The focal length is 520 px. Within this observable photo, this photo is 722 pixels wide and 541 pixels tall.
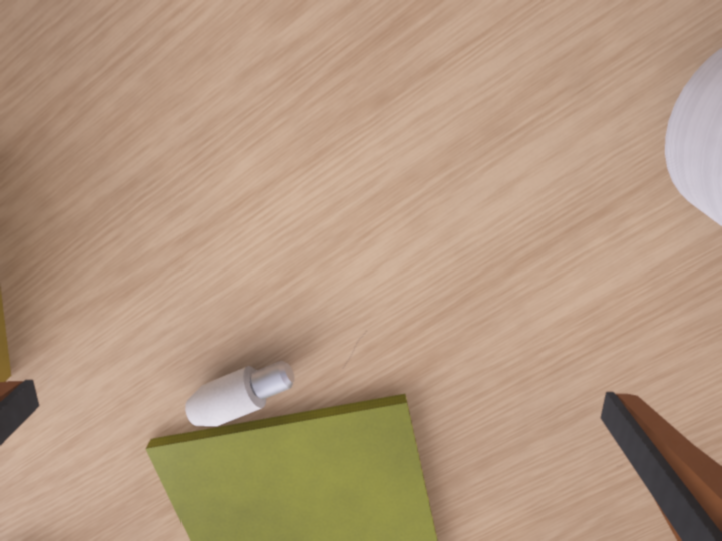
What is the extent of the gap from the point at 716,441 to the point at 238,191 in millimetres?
207

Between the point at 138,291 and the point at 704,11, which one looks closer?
the point at 704,11

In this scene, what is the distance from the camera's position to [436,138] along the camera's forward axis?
160 mm

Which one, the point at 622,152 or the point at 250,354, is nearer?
the point at 622,152

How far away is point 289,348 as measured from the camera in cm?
18.9

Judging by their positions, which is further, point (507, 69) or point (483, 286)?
point (483, 286)

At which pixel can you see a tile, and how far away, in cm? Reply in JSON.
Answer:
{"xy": [301, 477], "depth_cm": 20.5}

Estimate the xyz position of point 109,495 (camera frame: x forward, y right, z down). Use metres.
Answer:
(0.216, -0.104, 0.094)

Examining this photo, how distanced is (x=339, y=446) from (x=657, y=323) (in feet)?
0.408

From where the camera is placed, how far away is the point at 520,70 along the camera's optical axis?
0.499 ft

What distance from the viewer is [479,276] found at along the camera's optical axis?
0.178 metres

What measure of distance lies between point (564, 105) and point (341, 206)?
74mm

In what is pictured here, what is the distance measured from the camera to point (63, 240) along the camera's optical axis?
0.172 m

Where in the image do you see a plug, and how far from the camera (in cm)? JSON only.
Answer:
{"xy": [237, 394], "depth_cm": 17.9}

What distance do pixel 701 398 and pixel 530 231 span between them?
9.9 cm

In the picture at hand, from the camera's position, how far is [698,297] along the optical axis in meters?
0.181

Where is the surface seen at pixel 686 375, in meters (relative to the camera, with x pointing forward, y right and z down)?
(0.194, 0.121, 0.039)

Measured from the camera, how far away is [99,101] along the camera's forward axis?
155mm

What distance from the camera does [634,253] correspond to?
0.175 metres
